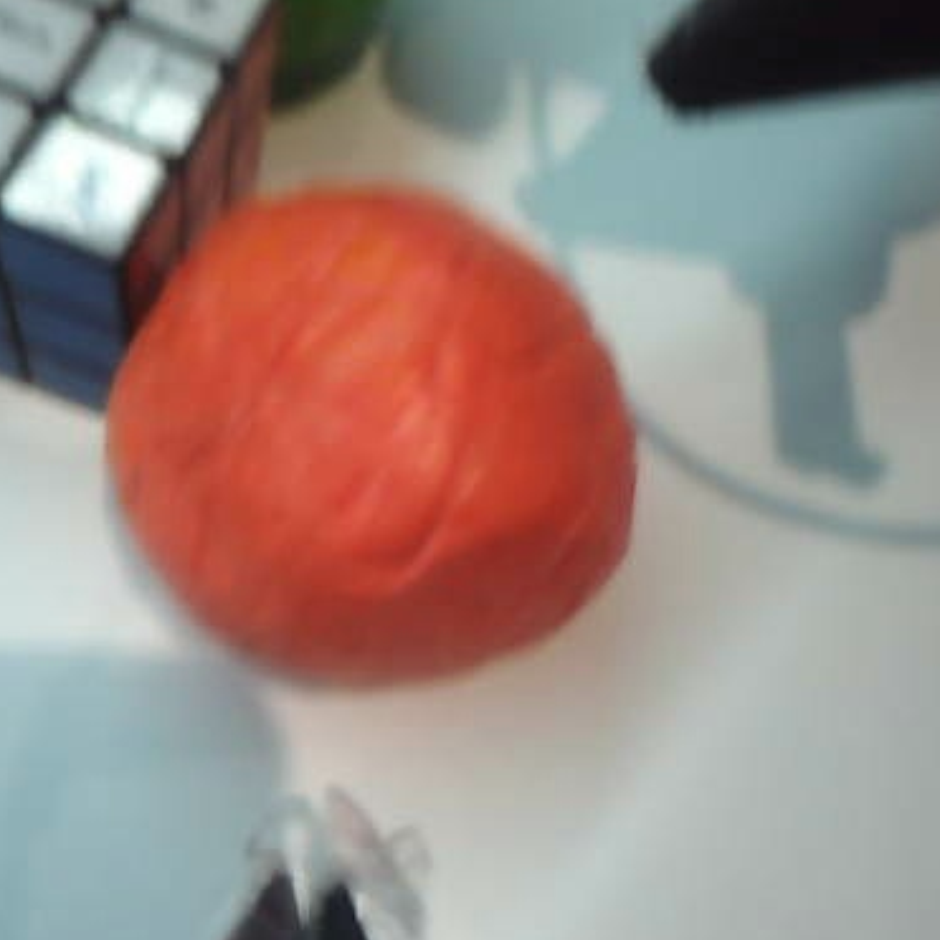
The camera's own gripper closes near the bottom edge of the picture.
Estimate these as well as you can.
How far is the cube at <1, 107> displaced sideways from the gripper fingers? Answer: Left 4.6 cm.
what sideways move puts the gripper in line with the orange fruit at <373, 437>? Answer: Right 0.4 cm.
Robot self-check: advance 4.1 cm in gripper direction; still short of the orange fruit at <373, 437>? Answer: Yes.
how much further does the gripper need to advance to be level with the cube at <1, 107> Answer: About 9.0 cm.
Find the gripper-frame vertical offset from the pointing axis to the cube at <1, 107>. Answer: Up 4.7 cm.
